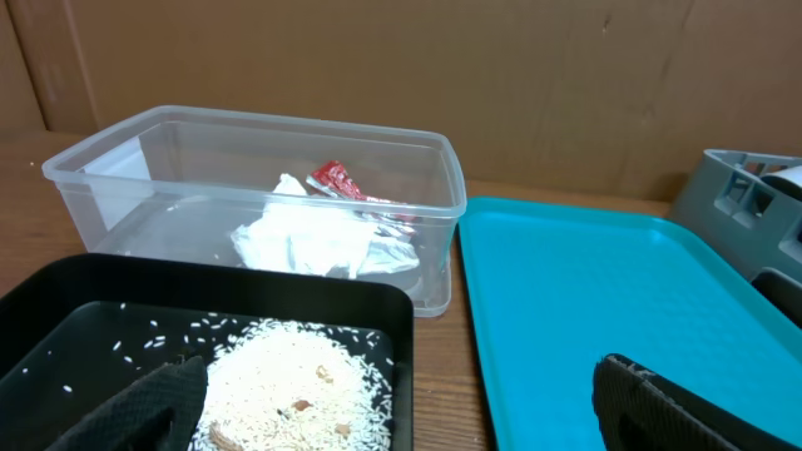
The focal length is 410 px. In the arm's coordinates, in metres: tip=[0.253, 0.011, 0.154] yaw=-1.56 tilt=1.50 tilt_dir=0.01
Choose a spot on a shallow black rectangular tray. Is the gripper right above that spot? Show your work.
Shallow black rectangular tray: pixel (65, 323)
Where the gripper would land: below the image
Error right in the image ≈ -0.232 m
Error up in the image ≈ 0.156 m
Image right, in the arm's axes = (cos(yaw), sin(yaw)) = (cos(-1.56), sin(-1.56)) = (0.011, -1.000)
Image up, in the arm's axes = (-sin(yaw), cos(yaw)) = (1.000, 0.011)
Move = error right * image right + error up * image up = -0.232 * (0.011, -1.000) + 0.156 * (1.000, 0.011) = (0.153, 0.234) m
Goal = tip + move = (0.253, 0.011) + (0.153, 0.234) = (0.406, 0.245) m
Distance to move = sqrt(0.153^2 + 0.234^2) = 0.280 m
Lined up (within 0.02 m)? 0.280 >= 0.02, so no
